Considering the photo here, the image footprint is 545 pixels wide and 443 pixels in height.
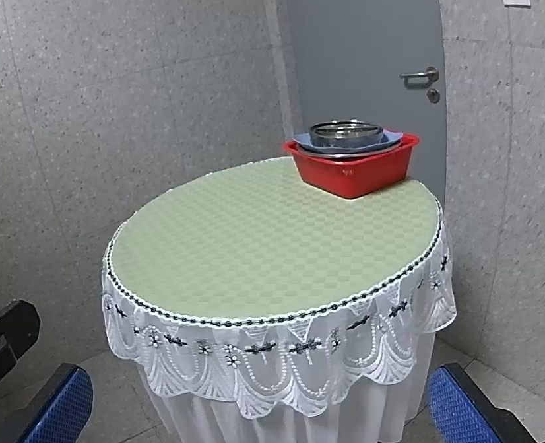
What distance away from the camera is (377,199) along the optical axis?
2.412ft

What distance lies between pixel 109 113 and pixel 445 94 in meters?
1.28

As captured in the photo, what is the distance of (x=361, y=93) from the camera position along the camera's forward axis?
1623 mm

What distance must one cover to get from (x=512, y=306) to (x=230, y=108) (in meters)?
1.46

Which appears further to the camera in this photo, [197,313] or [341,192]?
[341,192]

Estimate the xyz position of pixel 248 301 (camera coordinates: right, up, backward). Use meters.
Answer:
(-0.031, -0.103, -0.527)

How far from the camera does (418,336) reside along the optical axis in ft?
1.87

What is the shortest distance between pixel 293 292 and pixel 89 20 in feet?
4.79

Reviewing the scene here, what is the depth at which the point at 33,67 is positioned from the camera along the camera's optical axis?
1.32m

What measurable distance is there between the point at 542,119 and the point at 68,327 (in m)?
2.02

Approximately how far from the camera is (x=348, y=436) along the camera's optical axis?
2.070ft

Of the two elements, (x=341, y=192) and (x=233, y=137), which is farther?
(x=233, y=137)

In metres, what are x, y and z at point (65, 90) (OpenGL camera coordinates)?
(-0.808, 0.533, -1.426)

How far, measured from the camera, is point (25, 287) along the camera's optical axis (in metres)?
1.51

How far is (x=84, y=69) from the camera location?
56.83 inches

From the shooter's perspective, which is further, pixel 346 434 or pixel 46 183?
pixel 46 183

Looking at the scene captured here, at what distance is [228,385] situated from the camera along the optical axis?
1.810 ft
